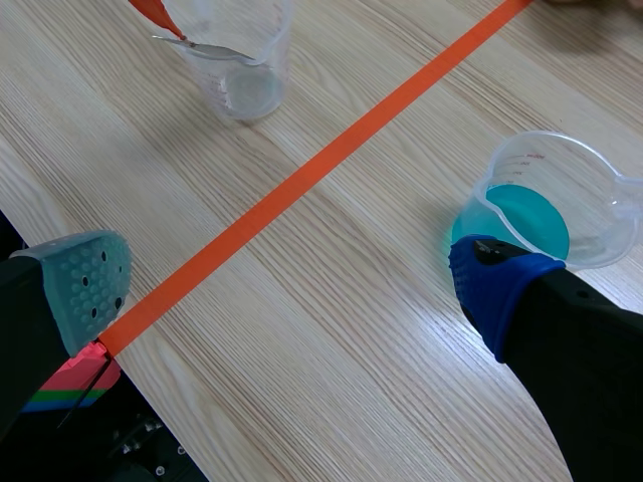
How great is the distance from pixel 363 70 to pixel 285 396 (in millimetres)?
297

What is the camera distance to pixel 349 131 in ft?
1.157

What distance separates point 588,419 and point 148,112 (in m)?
0.382

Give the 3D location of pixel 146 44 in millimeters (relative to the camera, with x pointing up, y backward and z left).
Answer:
(190, -379, 177)

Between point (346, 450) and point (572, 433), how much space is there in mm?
226

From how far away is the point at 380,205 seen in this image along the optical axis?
1.082 feet

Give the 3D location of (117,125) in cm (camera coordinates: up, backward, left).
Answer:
(10.2, -34.8, 18.8)

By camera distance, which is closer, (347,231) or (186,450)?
(186,450)

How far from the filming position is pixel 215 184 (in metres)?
0.332

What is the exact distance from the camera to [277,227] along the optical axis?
1.051ft

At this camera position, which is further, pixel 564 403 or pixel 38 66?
pixel 38 66

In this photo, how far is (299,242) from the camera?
317 millimetres

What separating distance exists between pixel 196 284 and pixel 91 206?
0.374 ft

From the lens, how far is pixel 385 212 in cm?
32.8

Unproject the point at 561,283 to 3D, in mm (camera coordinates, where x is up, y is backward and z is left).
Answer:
(-9, -78, -47)

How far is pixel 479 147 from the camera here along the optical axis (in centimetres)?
35.1

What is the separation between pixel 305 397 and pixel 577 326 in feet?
0.780

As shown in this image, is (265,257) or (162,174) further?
(162,174)

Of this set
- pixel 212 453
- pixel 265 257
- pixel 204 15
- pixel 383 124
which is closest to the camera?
pixel 212 453

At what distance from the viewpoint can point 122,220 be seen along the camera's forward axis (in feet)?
1.046

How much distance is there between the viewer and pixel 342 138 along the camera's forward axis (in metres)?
0.350

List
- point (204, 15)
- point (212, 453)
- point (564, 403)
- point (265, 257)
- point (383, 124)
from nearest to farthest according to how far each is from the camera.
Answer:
point (564, 403) < point (212, 453) < point (265, 257) < point (383, 124) < point (204, 15)

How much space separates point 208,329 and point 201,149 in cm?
15.6
